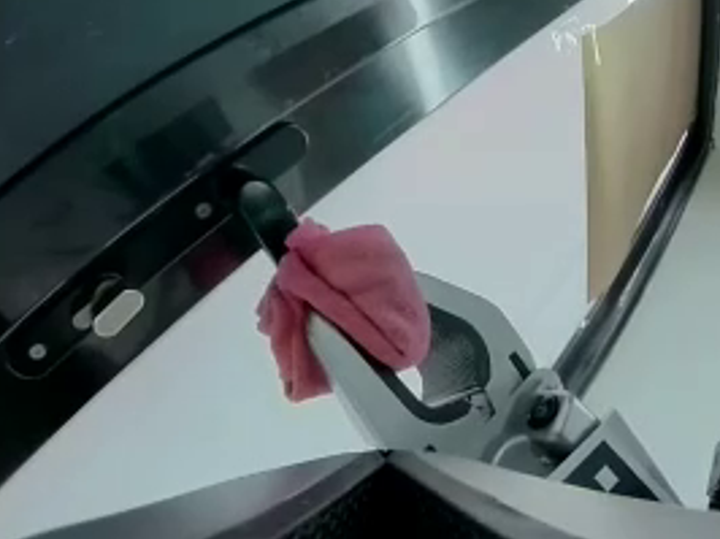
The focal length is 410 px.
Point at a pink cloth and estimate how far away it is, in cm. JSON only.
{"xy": [355, 277], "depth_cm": 18.3}
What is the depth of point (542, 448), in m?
0.165
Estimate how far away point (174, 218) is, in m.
0.188
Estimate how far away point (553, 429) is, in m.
0.165
